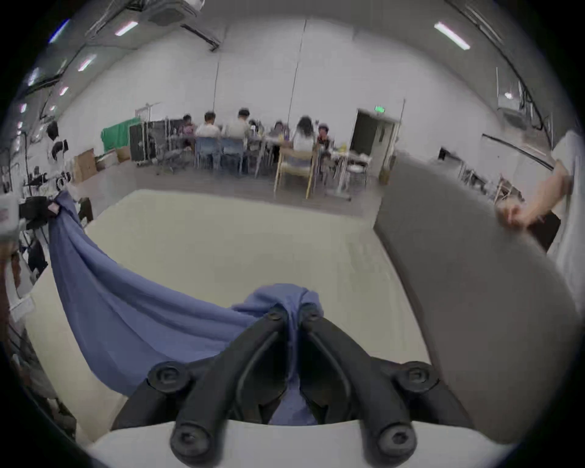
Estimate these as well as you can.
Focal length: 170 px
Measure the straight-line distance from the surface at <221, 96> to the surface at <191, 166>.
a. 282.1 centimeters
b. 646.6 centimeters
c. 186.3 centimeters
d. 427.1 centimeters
a
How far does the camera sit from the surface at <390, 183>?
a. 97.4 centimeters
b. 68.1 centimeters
a
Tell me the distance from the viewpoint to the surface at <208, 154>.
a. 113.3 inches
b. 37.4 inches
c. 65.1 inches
a
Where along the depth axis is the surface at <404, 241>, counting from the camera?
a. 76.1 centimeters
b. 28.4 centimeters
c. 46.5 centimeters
a
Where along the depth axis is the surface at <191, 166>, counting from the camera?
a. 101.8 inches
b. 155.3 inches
b
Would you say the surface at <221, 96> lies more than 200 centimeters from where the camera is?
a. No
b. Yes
b
